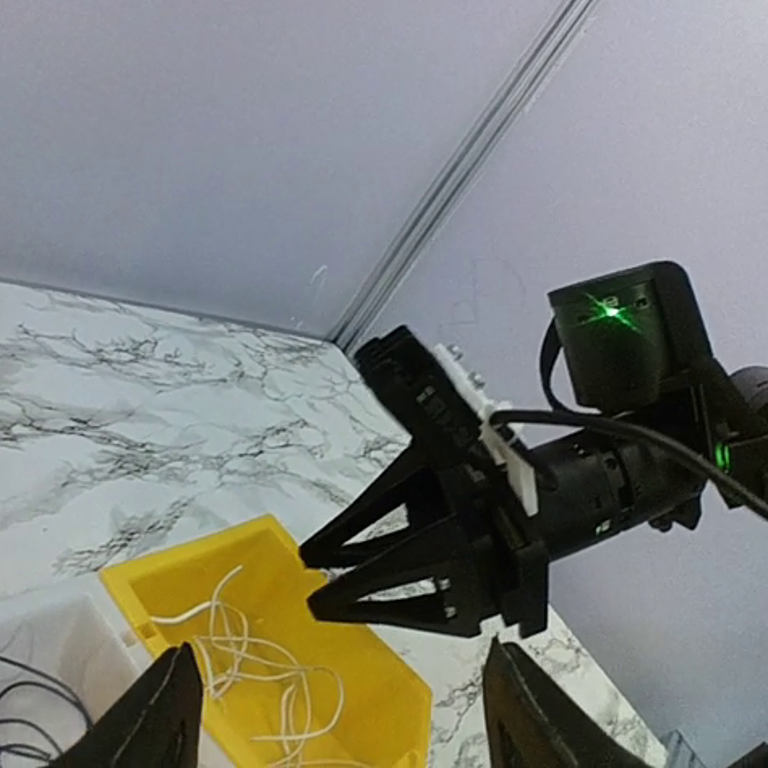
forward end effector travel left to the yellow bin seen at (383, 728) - 10.1 centimeters
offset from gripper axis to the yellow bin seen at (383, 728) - right by 2.5 centimeters, down by 19.7 centimeters
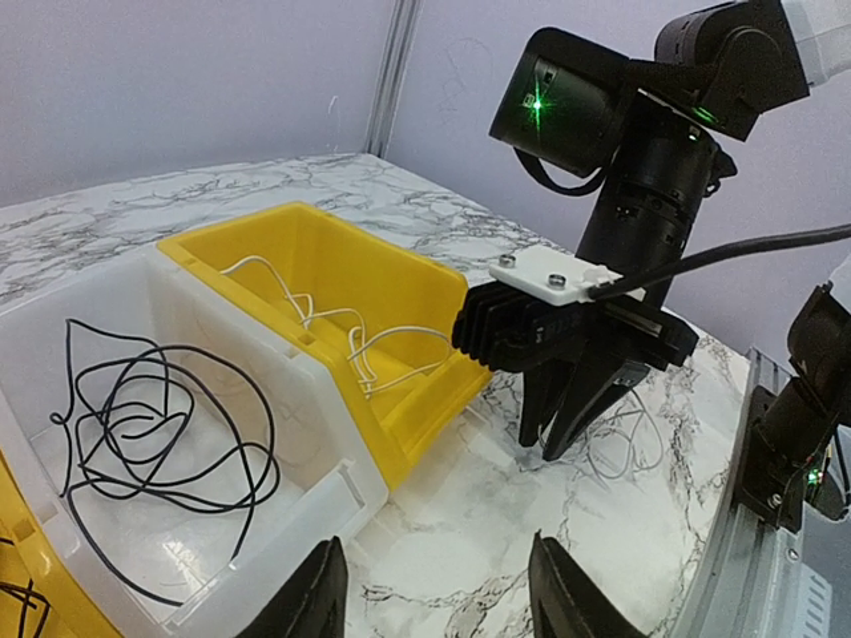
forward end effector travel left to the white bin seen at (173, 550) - 4.1 centimeters
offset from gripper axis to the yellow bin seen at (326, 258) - left by 7.6 centimeters, up by 0.4 centimeters
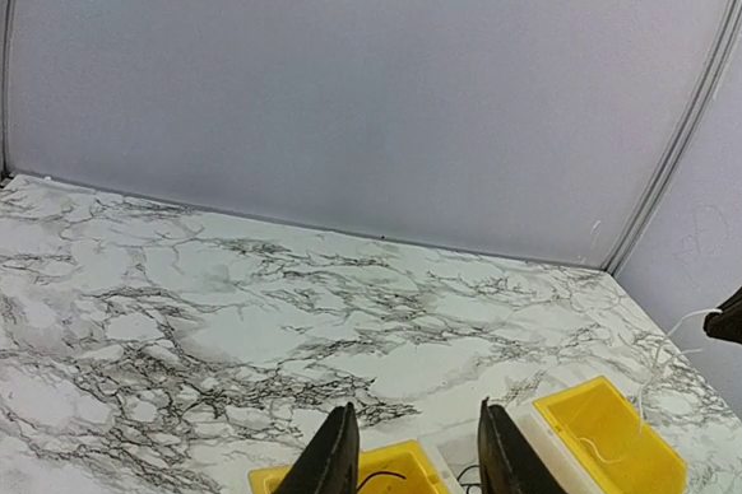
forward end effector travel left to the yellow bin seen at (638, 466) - 13.4 centimeters
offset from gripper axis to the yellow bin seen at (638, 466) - right by 22.4 centimeters, down by 29.6 centimeters
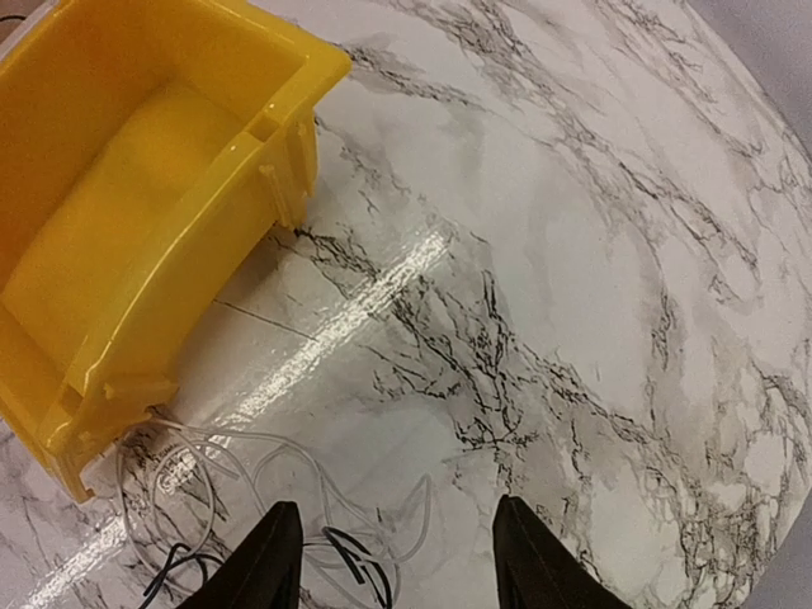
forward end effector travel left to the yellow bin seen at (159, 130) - 13.5 centimeters
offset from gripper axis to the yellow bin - left by 11.4 centimeters, up by 8.3 centimeters
